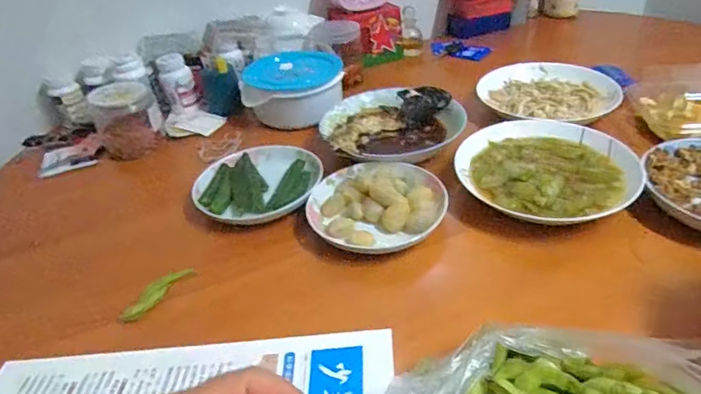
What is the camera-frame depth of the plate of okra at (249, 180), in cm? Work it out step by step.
Edges: (196, 206), (322, 164)
Actual span across the line of sight ≈ 17.1 cm
Span in the image = √((322 − 196)² + (206 − 164)²) = 133 px
Focal length ≈ 490 px
Distance = focal length × actual span / span in the image = 490 × 17.1 / 133 = 63.0 cm
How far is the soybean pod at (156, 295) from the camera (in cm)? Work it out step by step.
Edges: (124, 322), (188, 268)
Actual span across the line of sight ≈ 8.3 cm
Span in the image = √((188 − 124)² + (322 − 268)²) = 84 px
Distance = focal length × actual span / span in the image = 490 × 8.3 / 84 = 48.4 cm
